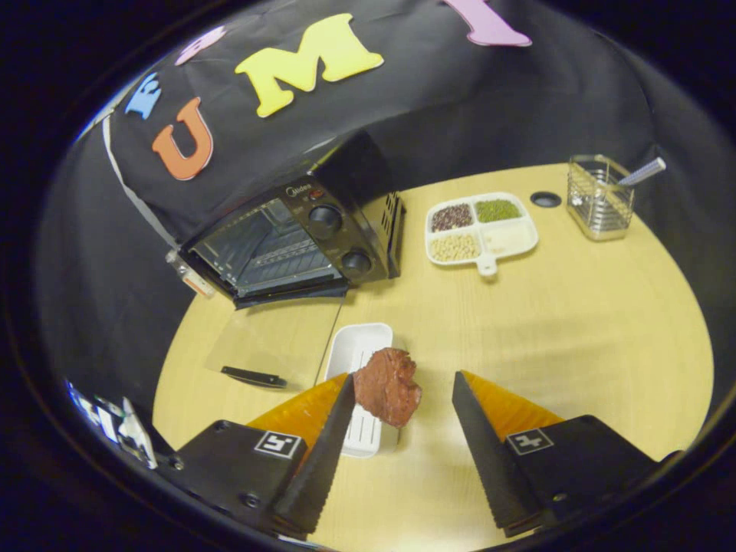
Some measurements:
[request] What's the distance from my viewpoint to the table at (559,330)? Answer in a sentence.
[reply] The range from the camera to the table at (559,330) is 0.186 m.
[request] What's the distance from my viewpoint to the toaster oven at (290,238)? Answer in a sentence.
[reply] The range from the camera to the toaster oven at (290,238) is 0.496 m.
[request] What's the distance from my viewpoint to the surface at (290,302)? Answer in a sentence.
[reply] The range from the camera to the surface at (290,302) is 0.410 m.
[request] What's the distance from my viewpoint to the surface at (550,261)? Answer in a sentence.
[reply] The range from the camera to the surface at (550,261) is 0.244 m.
